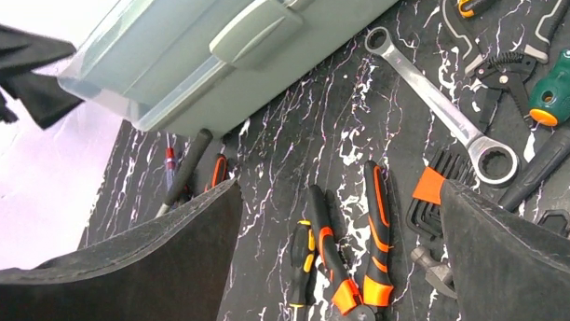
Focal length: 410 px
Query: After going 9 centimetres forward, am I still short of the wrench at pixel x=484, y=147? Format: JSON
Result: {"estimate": true}
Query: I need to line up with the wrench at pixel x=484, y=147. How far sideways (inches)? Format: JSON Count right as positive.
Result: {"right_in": 4.9}
